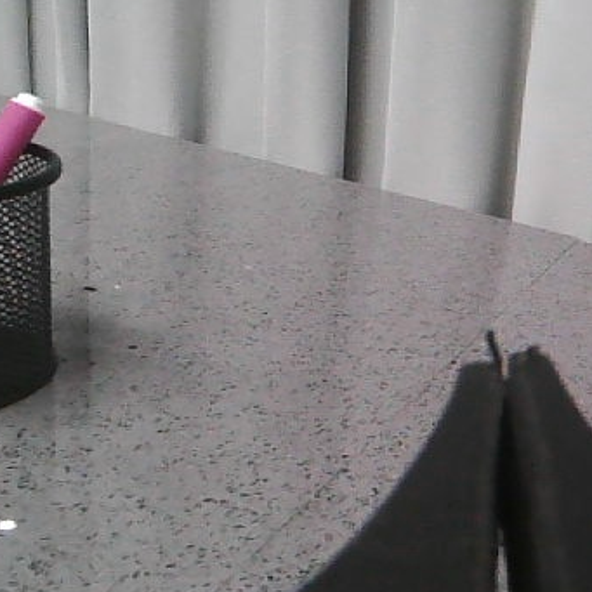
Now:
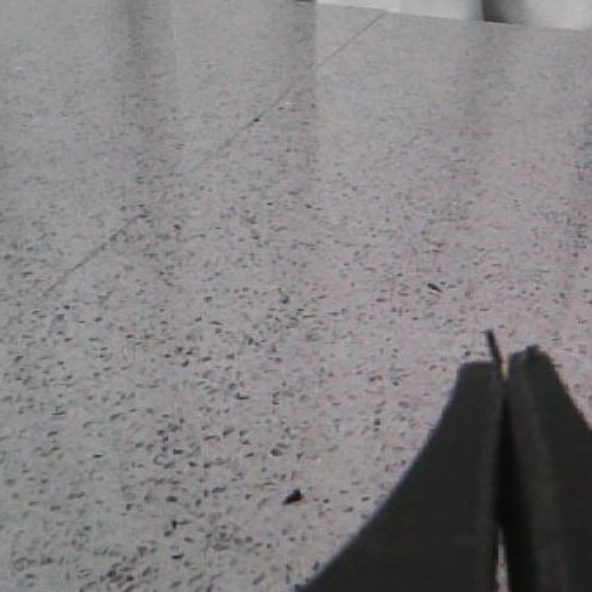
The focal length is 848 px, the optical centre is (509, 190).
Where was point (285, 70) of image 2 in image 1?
[481, 301]
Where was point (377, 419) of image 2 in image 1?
out of view
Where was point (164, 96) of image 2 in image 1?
[371, 319]
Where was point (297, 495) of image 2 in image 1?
out of view
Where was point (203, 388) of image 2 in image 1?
out of view
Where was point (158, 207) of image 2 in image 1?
[359, 461]
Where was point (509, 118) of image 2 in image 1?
out of view
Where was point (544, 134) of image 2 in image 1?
out of view
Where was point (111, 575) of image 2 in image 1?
out of view
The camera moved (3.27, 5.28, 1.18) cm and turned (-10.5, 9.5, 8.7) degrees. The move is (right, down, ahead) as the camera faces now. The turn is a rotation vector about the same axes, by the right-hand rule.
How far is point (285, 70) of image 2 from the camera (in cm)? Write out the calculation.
Match in image 1: (481, 301)
Lens distortion: small
Corrected for the turn = (481, 301) rotated by (10.5, -9.5, -8.7) degrees = (345, 160)
Disparity in y = 160 - 70 = 90 px
Pixels from centre = 160 - 190 = -30 px
Depth = (focal length · move down - pixels from centre · move ahead) / disparity = (848 · 5.28 - (-30) · 1.18) / 90 = (4477.44 - (-35.4)) / 90 = 4512.84 / 90 = 50.1 cm
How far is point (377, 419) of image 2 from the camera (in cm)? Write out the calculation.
Match in image 1: out of view, so can't triangulate
Depth ≈ 23.7 cm
